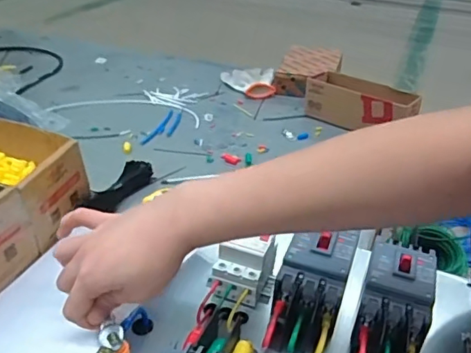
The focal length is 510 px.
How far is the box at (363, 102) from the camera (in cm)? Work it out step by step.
Opposite edges: (306, 82), (418, 113)
True size ≈ 23.6 cm
Size in the image = √((418 - 306)² + (113 - 82)²) = 116 px
Depth = focal length · true size / size in the image = 510 · 23.6 / 116 = 103.8 cm
